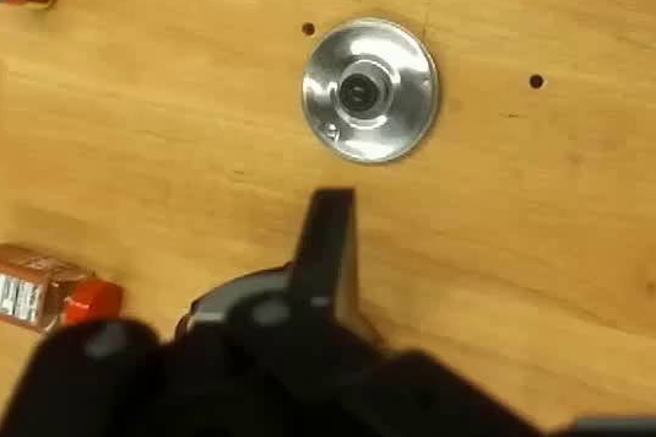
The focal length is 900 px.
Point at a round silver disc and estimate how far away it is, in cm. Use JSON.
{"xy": [372, 81], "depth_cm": 58.0}
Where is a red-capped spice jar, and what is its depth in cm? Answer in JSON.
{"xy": [23, 287], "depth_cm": 62.0}
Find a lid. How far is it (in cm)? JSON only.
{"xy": [99, 296], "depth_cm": 62.6}
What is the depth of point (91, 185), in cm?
65.6
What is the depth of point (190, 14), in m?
0.632
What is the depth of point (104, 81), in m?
0.649
